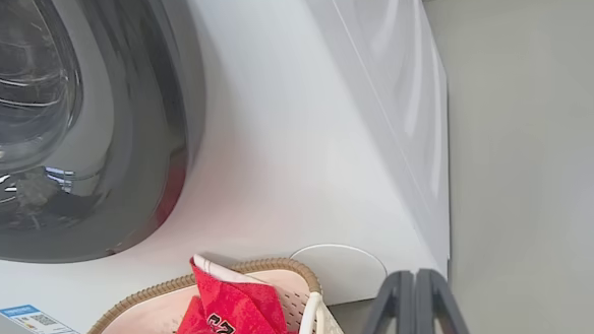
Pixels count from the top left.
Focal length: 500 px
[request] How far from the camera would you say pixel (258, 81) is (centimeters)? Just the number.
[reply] 35.1
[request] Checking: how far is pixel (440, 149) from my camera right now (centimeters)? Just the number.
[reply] 55.0
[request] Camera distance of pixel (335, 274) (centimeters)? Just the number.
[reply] 47.8
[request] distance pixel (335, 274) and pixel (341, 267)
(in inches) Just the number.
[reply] 0.5
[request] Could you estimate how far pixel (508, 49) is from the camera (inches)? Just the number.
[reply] 27.2
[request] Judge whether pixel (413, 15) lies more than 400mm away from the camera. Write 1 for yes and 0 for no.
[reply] 1
